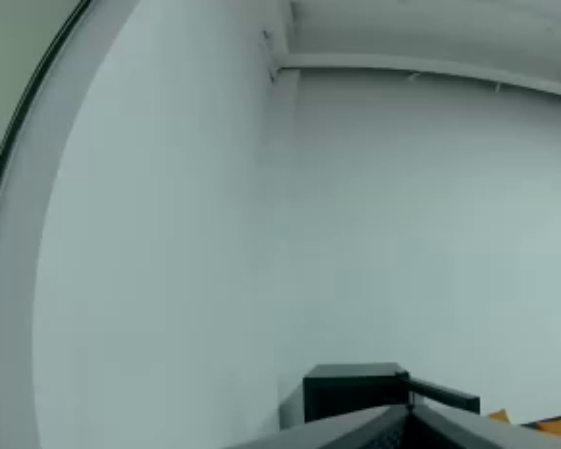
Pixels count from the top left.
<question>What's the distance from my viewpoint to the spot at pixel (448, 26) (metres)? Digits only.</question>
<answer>1.39</answer>
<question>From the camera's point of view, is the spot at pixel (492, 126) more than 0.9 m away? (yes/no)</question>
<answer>Yes.</answer>
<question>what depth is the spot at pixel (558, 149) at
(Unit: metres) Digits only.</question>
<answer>1.26</answer>
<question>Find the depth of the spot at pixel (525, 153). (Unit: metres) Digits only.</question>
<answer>1.32</answer>
